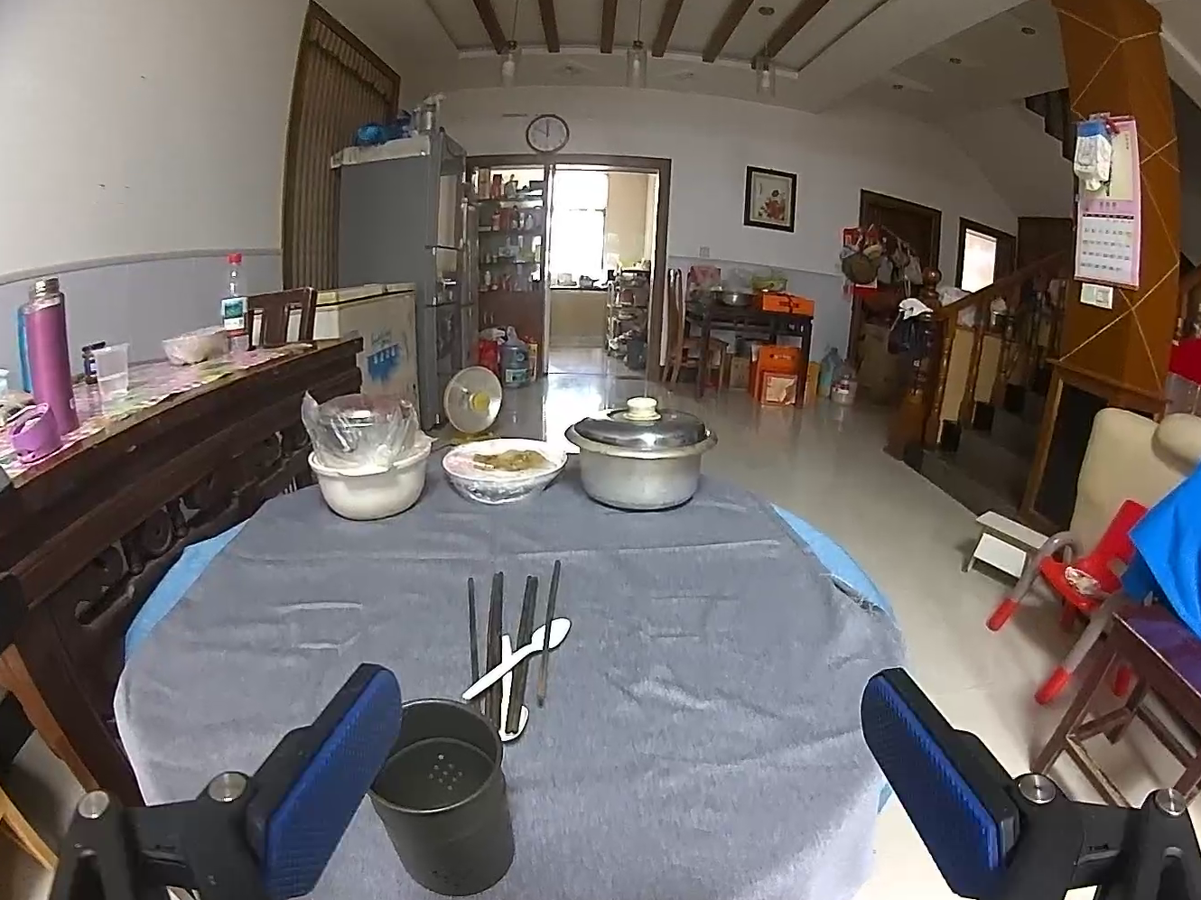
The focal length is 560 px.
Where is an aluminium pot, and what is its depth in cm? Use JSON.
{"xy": [640, 459], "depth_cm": 74.1}
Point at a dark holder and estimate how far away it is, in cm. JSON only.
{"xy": [439, 793], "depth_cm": 24.6}
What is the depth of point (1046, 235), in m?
3.872
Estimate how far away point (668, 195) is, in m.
4.285
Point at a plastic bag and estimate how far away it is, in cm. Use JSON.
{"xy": [358, 434], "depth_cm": 66.9}
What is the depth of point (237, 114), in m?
1.458
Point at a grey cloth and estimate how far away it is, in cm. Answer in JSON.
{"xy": [695, 780], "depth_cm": 36.0}
